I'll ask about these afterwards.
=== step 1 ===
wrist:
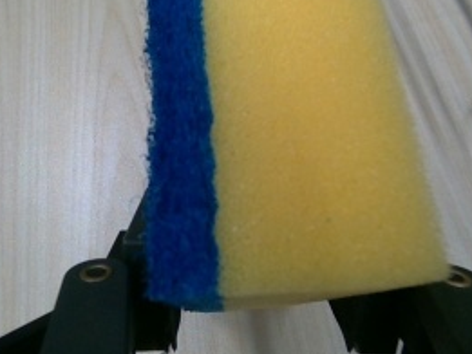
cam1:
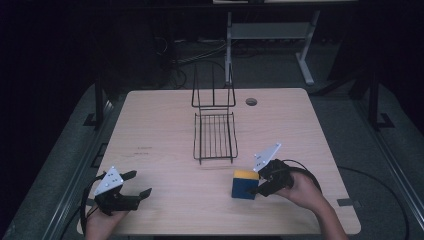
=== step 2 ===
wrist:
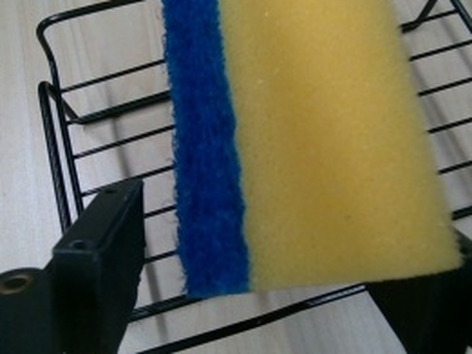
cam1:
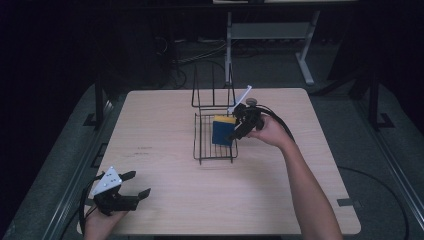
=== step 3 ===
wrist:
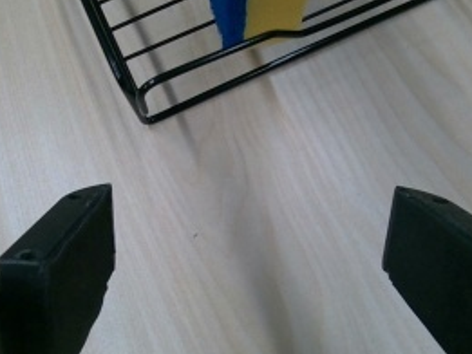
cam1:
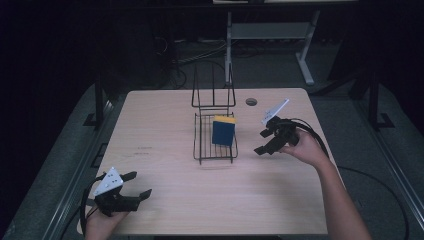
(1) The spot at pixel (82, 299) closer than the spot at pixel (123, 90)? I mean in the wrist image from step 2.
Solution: yes
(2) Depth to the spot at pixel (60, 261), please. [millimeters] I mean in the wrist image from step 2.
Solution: 68 mm
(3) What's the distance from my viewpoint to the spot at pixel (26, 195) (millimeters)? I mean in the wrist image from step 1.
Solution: 168 mm
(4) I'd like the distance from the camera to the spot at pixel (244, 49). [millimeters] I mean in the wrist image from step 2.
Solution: 64 mm
